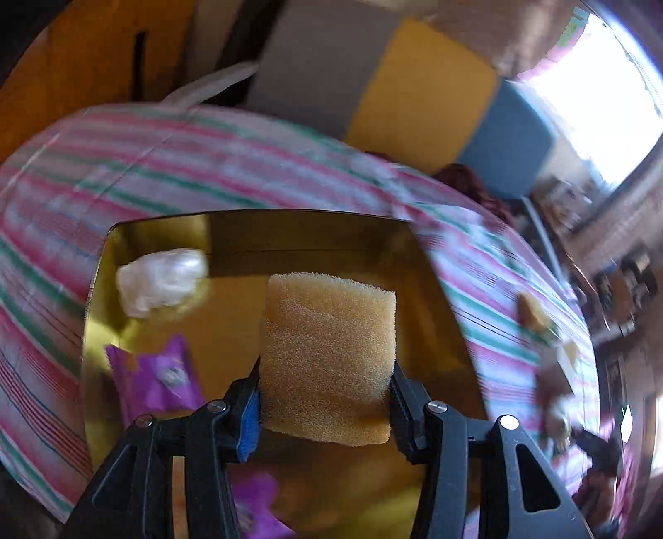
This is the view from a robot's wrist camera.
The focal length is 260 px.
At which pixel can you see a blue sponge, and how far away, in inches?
not in the image

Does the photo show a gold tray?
yep

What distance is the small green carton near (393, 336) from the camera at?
not found

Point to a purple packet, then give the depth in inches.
(155, 379), 4.8in

